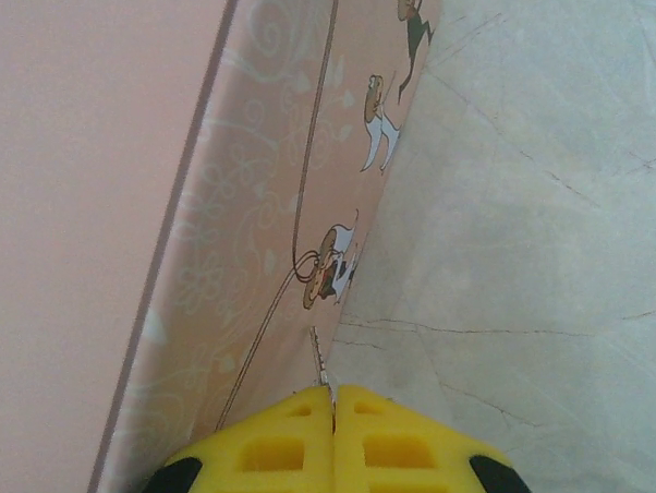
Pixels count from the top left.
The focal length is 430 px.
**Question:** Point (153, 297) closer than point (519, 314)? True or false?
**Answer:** True

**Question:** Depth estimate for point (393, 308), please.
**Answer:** 13.0 cm

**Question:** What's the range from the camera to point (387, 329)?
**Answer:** 13.1 cm

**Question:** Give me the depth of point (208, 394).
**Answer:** 7.0 cm

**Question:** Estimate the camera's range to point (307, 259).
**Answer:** 9.0 cm

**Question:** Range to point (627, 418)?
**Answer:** 10.7 cm

